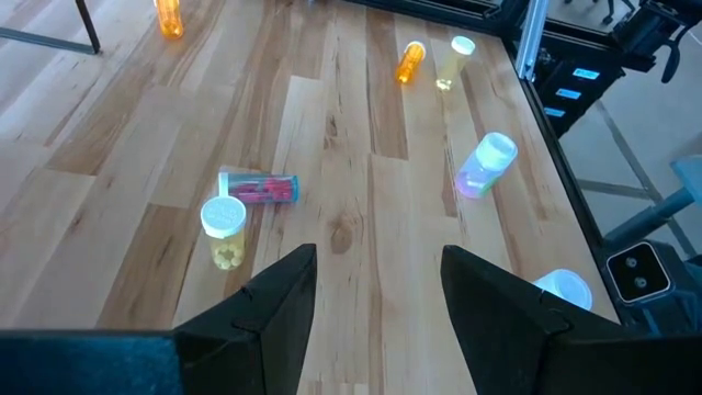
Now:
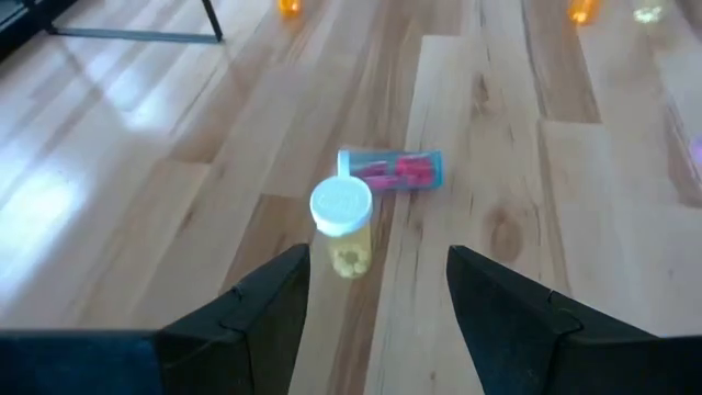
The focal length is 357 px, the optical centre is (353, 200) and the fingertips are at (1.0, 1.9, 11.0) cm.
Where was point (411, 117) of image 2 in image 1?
[278, 145]
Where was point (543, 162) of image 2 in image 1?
[370, 185]
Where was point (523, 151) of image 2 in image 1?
[357, 177]
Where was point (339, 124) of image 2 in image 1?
[219, 146]
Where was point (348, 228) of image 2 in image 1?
[228, 233]
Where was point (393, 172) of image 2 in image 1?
[262, 190]
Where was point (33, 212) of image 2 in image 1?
out of view
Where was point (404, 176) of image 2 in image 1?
[270, 193]
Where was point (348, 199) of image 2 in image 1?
[228, 212]
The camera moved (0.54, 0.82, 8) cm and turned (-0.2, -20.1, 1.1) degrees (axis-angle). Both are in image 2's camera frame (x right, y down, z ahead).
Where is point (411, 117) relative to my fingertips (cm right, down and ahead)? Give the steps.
In image 1: (278, 145)
Lens distortion: small
With the camera's turn undone = (278, 145) rotated by (0.2, 20.1, -1.1) degrees = (404, 145)
Parallax in y = 145 − 117 = 28 px
Pixels from centre = 145 − 200 = -55 px
Depth = (focal length × move down − pixels from centre × move ahead) ÷ parallax = (357 × 0.82 − (-55) × 8) ÷ 28 = (292.74 − (-440)) ÷ 28 = 732.74 ÷ 28 = 26.2 cm
Right of the camera = (x − centre x) × depth ÷ focal length = (411 − 353) × 26.2 ÷ 357 = 4.3 cm
Down from the camera = (y − centre y) × depth ÷ focal length = (117 − 200) × 26.2 ÷ 357 = -6.1 cm
From the fingertips = (right, down, depth) − fingertips = (4.3, -6.1, 26.2) − (1.0, 1.9, 11.0) = (3.3, -8.0, 15.2) cm
Between the fingers? no
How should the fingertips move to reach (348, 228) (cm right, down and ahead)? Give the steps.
In image 1: (228, 233)
Lens distortion: small, but there's too little parallax to triangulate reliably
Depth by eye ≈ 14.8 cm
Right of the camera = (x − centre x) × depth ÷ focal length = (348 − 353) × 14.8 ÷ 357 = -0.2 cm
Down from the camera = (y − centre y) × depth ÷ focal length = (228 − 200) × 14.8 ÷ 357 = 1.2 cm
From the fingertips = (right, down, depth) − fingertips = (-0.2, 1.2, 14.8) − (1.0, 1.9, 11.0) = (-1.2, -0.7, 3.8) cm
Between the fingers? no
